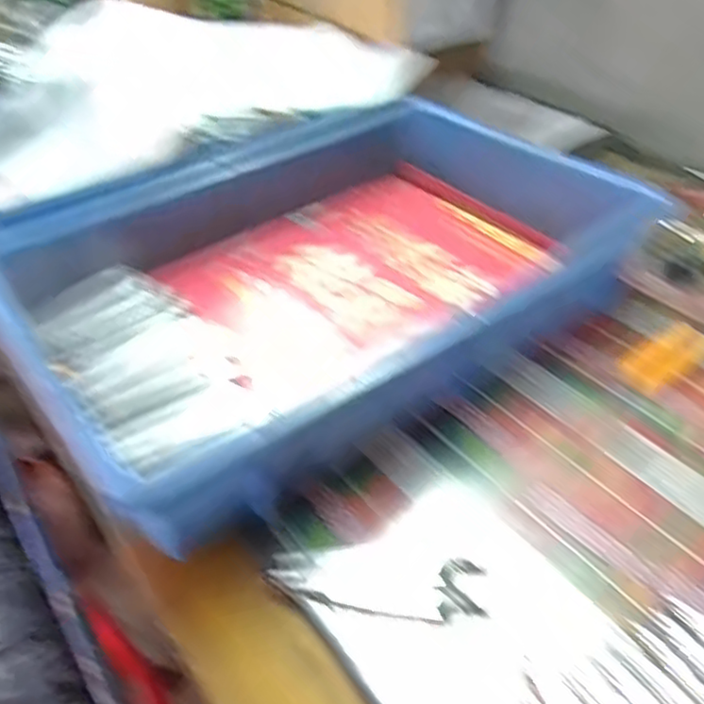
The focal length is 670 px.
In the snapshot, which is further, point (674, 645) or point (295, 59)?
point (295, 59)

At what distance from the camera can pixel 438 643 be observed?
1.056 feet

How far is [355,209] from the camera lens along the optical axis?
633mm

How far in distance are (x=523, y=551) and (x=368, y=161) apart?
1.316ft

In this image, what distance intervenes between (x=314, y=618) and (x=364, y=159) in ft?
1.418

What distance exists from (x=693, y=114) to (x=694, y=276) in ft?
0.854

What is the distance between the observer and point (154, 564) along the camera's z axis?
15.21 inches

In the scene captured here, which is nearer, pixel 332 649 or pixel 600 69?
pixel 332 649

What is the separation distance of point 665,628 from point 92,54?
33.15 inches

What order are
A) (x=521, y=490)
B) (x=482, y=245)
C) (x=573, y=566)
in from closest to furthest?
(x=573, y=566), (x=521, y=490), (x=482, y=245)

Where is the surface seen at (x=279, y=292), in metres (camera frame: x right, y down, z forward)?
(-0.058, -0.048, 0.535)

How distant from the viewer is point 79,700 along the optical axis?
44.3cm

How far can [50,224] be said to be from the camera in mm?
496

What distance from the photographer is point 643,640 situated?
1.031 ft

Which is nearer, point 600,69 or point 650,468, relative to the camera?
point 650,468

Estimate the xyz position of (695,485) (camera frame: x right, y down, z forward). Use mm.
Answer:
(196, 77, 393)

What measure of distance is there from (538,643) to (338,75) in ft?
2.910

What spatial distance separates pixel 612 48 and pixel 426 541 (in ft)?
1.867

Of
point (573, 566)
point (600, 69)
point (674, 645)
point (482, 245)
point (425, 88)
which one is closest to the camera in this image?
point (674, 645)

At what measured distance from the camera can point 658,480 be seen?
0.394 meters

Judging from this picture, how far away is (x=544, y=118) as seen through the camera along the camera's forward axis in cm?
71.0

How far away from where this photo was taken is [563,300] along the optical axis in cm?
50.3

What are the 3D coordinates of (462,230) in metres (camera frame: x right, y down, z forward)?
(0.100, -0.110, 0.611)
